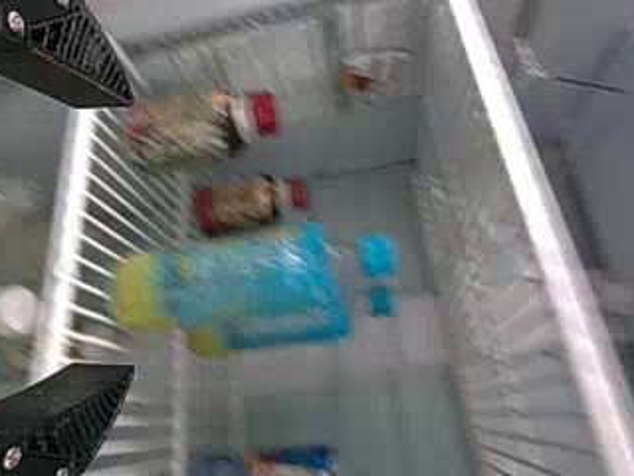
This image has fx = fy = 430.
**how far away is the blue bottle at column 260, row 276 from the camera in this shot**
That's 29.4 cm.

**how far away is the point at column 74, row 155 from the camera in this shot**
That's 29.5 cm.

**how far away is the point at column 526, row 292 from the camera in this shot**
That's 27.1 cm.

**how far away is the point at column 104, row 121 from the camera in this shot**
That's 33.4 cm.

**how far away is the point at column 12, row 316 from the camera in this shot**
That's 34.1 cm.

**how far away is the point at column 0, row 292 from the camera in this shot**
That's 34.2 cm.

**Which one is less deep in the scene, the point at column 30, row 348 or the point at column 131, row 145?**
the point at column 131, row 145

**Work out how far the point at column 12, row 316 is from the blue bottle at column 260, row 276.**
22.3 cm

